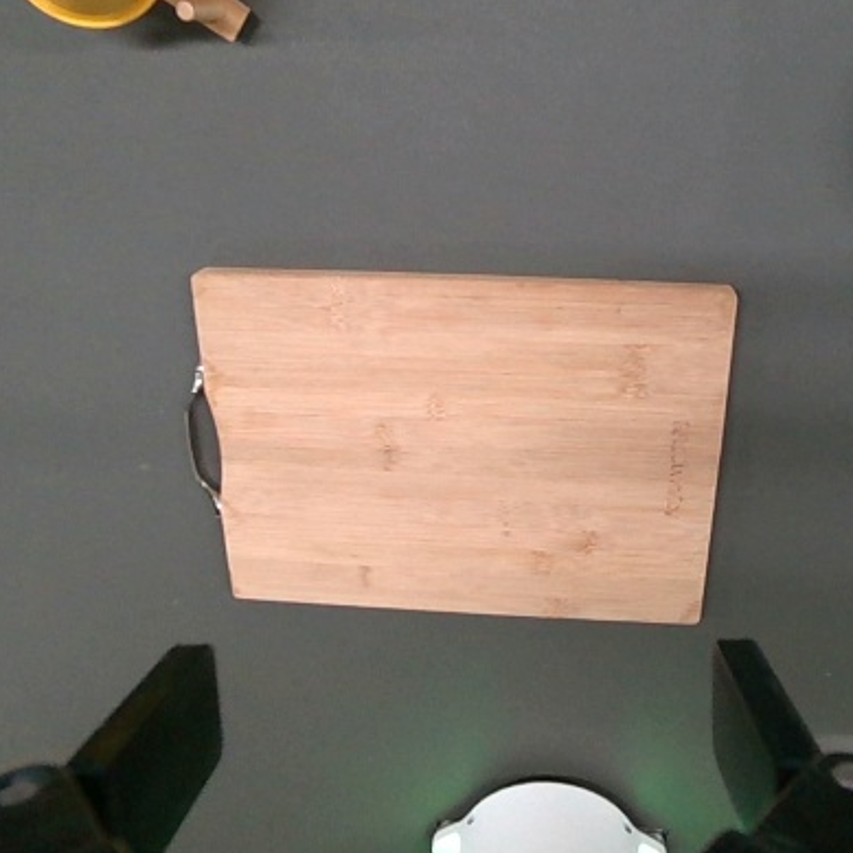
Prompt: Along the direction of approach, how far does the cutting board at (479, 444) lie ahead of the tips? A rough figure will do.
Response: 38 cm

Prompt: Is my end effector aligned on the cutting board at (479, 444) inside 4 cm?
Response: Yes

